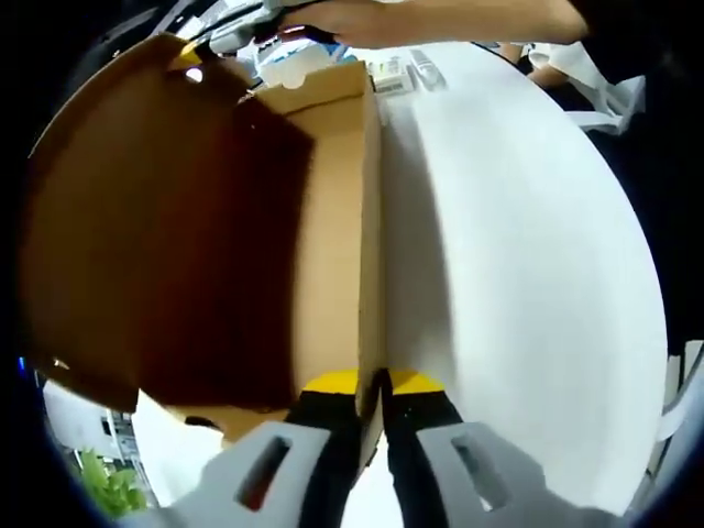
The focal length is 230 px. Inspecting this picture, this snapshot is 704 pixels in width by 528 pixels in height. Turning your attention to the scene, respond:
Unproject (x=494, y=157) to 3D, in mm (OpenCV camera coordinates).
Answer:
(117, -101, 173)

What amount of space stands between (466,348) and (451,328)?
0.057 ft

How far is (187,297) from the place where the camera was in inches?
5.47

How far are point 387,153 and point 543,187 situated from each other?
156 mm

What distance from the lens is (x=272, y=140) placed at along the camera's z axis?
22.6cm

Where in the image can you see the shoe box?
(330,253)

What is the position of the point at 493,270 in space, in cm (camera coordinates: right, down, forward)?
(8.8, 0.2, 14.7)

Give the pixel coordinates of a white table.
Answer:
(528, 275)

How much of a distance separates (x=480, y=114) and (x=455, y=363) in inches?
9.86

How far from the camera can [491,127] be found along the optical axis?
0.609 feet

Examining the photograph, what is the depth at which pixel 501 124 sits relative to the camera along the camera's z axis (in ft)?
0.597

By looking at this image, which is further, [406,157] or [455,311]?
[406,157]

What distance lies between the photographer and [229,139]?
0.177 meters

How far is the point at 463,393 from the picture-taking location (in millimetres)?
127

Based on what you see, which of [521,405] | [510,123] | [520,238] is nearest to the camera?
[521,405]

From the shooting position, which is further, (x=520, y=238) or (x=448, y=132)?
(x=448, y=132)

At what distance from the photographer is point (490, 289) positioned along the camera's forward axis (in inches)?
5.64

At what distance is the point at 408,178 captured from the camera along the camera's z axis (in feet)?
0.651

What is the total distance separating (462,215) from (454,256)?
36 mm
